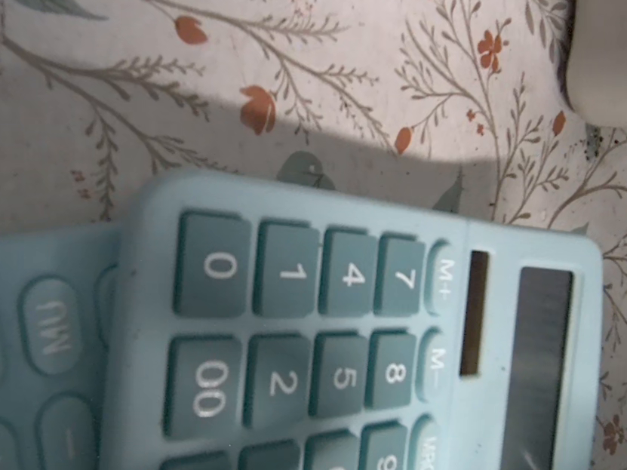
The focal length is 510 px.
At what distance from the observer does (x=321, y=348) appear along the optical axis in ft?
0.345

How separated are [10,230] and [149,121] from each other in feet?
0.125

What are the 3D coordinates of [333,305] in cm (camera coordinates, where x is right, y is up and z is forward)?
(0.4, -1.4, 10.7)

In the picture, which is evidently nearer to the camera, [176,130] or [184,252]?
[184,252]

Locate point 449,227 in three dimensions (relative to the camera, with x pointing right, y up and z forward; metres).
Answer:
(0.032, 0.001, 0.128)

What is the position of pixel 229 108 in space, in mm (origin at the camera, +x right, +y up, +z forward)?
(-22, 30, 128)

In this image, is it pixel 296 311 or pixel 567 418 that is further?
pixel 567 418

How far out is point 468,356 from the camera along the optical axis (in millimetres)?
134

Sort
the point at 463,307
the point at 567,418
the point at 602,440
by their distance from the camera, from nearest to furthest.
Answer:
the point at 463,307, the point at 567,418, the point at 602,440

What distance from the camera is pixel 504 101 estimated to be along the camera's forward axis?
19.2 cm

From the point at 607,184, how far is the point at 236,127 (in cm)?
17.9

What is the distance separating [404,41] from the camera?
0.162m

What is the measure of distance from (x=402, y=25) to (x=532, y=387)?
0.348 ft

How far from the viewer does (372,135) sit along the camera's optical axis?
156 mm

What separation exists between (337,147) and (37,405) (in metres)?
0.099

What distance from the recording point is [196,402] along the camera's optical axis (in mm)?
90

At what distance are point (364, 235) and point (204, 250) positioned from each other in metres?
0.037

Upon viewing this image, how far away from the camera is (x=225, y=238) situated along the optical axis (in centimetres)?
9.2

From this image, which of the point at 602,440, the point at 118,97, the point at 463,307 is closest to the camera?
the point at 118,97

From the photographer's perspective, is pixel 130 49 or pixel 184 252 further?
pixel 130 49

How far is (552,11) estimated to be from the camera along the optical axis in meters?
0.205

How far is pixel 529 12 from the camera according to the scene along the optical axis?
0.646ft

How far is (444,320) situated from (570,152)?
0.124m
